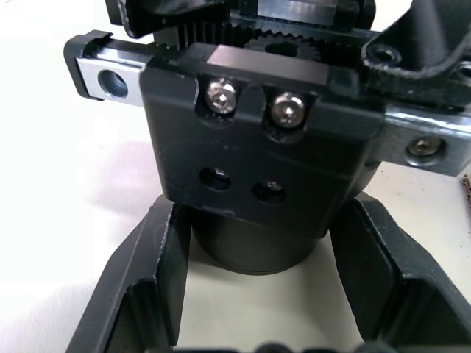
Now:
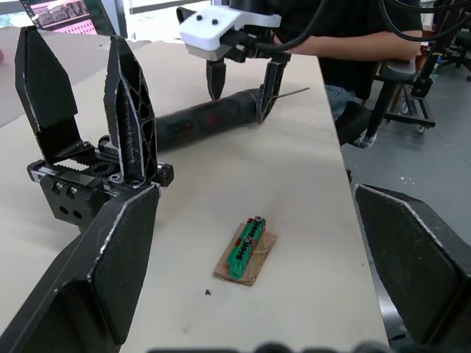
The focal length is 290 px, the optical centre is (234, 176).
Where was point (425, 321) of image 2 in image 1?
on the gripper
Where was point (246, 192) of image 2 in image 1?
hidden
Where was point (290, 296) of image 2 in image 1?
out of view
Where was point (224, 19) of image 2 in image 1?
out of view
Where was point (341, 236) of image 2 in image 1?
out of view
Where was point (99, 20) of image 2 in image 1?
out of view
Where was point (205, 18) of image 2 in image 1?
out of view
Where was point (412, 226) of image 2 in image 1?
on the gripper
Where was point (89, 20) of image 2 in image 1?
out of view
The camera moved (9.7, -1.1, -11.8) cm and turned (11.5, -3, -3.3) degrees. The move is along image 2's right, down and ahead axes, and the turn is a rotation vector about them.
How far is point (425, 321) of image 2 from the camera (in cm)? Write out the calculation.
Same point in image 1: it moves with the camera, so can't triangulate
Depth by eye ≈ 6.5 cm
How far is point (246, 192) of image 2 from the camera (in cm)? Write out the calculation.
Same point in image 1: hidden, so can't triangulate
Depth by eye ≈ 26.2 cm
